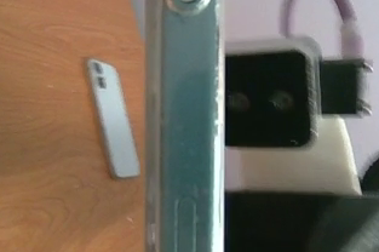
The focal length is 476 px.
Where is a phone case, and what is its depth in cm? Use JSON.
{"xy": [186, 102], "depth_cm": 6.5}
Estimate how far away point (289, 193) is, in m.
0.19
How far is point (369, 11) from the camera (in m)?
0.70
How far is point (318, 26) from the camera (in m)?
0.73
